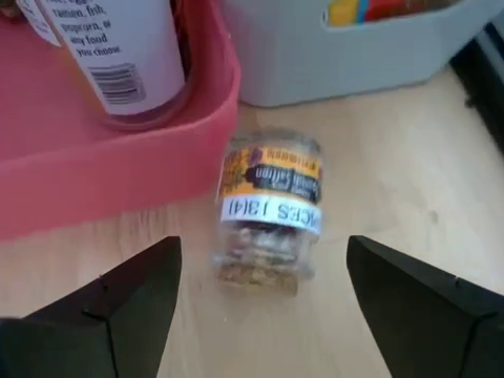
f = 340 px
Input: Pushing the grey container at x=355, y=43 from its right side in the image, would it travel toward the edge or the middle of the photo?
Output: The middle
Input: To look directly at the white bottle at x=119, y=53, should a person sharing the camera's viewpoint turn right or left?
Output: Left
